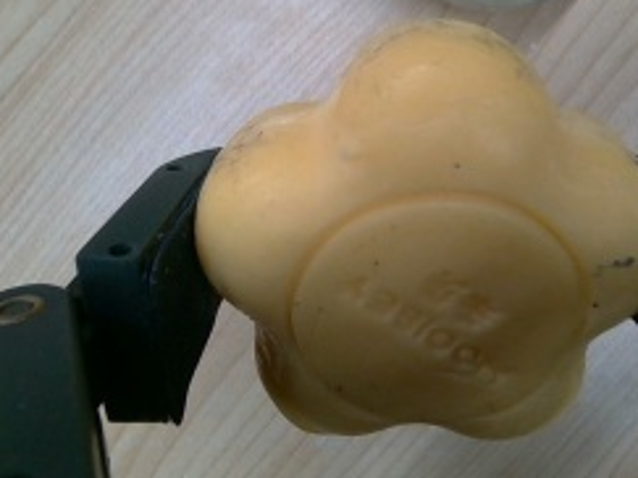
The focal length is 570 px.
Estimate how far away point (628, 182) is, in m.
0.069
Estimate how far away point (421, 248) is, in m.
0.059
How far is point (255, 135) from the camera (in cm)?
6.7
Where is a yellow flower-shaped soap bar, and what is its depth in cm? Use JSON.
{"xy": [439, 227], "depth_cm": 5.8}
